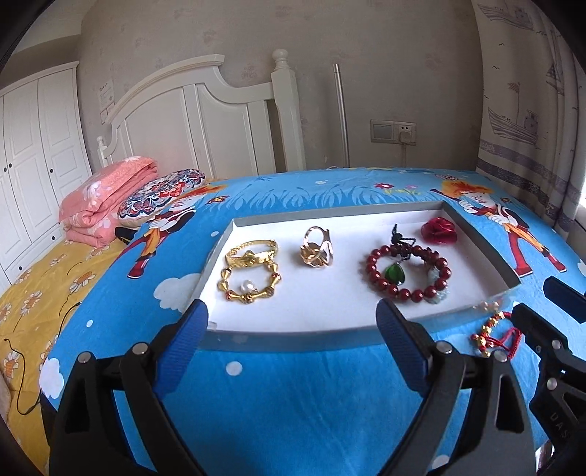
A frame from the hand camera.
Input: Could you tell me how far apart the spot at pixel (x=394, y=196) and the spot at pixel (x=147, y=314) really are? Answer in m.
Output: Looks like 0.408 metres.
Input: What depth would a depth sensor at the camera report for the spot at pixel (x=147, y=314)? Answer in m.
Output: Roughly 0.200 metres from the viewpoint.
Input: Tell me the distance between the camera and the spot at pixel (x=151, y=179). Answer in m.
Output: Around 1.015 metres.
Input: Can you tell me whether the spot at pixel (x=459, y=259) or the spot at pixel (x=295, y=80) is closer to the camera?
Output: The spot at pixel (x=459, y=259) is the nearer one.
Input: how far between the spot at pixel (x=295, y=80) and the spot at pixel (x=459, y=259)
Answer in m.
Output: Approximately 0.805 metres.
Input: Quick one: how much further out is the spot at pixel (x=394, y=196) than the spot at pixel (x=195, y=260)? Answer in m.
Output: Something like 0.089 metres.
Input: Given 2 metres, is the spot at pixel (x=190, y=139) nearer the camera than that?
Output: Yes.
